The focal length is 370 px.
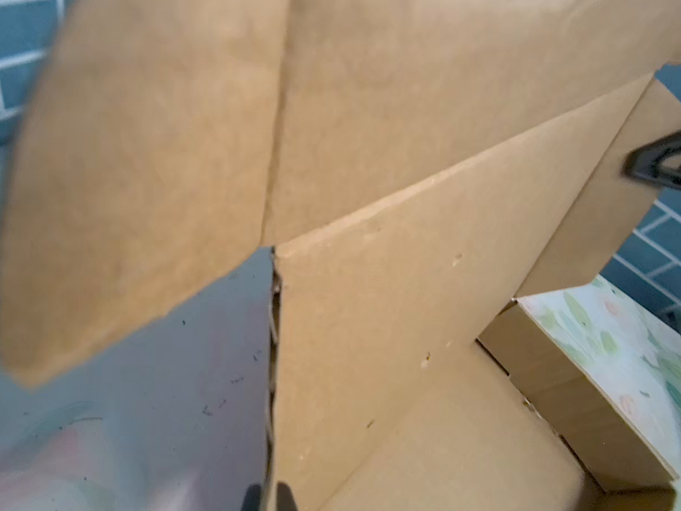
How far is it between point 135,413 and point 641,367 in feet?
1.90

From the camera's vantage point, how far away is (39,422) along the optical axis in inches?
7.04

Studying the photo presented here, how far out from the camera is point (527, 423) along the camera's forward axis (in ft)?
1.18

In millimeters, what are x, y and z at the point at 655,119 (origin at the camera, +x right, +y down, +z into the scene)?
(179, -73, 270)

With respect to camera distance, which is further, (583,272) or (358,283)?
(583,272)

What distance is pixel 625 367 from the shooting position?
1.671 ft

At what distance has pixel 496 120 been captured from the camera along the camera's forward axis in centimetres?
10.7

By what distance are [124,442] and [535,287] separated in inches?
12.88

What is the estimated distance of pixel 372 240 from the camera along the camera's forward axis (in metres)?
0.10

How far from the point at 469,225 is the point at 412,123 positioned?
8.6 cm

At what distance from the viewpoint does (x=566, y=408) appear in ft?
1.17

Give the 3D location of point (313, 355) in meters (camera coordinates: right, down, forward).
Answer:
(-0.009, 0.027, 0.106)

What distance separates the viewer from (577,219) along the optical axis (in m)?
0.31

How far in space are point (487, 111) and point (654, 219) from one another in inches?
26.58

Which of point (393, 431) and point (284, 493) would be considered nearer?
point (284, 493)

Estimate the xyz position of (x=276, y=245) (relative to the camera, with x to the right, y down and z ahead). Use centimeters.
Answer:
(-1.2, -0.1, 6.9)

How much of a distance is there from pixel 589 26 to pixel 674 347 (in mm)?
645

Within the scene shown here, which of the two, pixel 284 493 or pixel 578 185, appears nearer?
pixel 284 493

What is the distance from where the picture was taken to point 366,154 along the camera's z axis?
73 millimetres

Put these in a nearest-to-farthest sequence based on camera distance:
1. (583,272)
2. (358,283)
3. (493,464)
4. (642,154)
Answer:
(358,283) < (642,154) < (493,464) < (583,272)

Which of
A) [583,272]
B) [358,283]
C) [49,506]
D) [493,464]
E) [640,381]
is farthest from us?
[640,381]

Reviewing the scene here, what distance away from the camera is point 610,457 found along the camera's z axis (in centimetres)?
34.7
